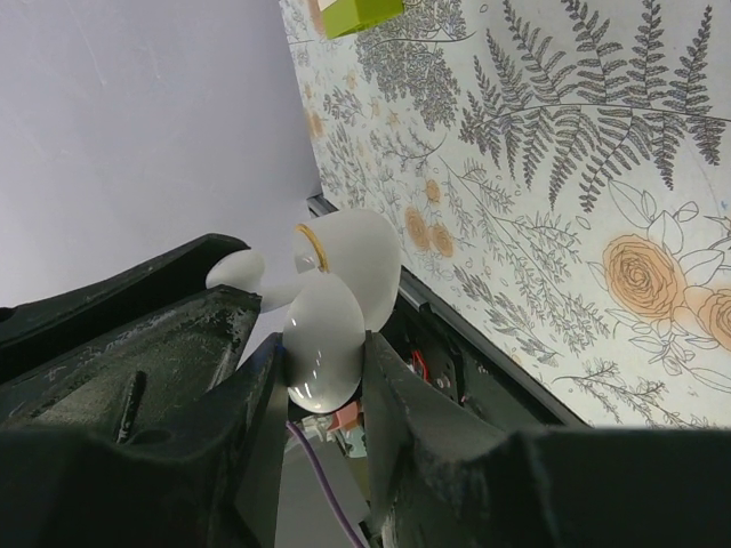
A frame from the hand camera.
The range from the camera to pixel (422, 313) is 46.7 cm.
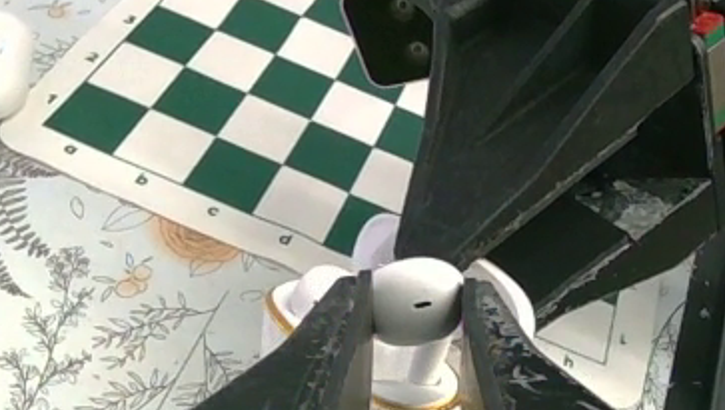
The range from the camera to pixel (72, 31) is 47.6 cm.
